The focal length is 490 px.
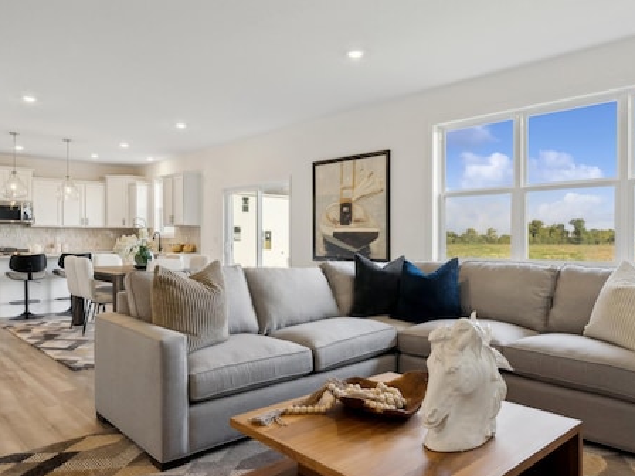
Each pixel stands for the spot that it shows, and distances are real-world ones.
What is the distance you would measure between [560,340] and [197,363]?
76.9 inches

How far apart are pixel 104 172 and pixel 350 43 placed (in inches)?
293

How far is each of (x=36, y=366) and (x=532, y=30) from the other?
4.65 m

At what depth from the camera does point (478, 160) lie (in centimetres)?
460

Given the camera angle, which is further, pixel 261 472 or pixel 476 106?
pixel 476 106

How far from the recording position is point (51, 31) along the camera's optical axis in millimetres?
3587

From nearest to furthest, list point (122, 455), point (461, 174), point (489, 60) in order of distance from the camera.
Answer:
point (122, 455) → point (489, 60) → point (461, 174)

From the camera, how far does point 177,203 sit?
826 centimetres

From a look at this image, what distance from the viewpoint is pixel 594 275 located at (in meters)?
3.05

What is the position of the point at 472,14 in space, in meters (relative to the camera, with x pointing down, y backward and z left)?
(-1.47, -3.20, -1.02)

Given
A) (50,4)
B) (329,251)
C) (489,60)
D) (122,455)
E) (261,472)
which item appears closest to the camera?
(261,472)

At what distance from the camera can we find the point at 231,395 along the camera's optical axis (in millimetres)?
2456

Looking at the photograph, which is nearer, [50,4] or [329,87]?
[50,4]

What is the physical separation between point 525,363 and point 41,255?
619cm

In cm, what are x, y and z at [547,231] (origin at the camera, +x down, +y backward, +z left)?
(-5, -412, -197)

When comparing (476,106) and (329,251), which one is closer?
(476,106)

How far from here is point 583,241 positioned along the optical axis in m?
3.89

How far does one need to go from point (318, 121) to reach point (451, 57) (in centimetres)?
231

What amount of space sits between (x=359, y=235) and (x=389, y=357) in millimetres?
2344

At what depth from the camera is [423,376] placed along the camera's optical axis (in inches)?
85.4

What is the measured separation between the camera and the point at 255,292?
10.8 feet

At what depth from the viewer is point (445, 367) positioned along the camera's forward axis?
63.7 inches

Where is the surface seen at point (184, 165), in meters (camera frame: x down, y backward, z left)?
(-1.27, -8.64, 2.29)
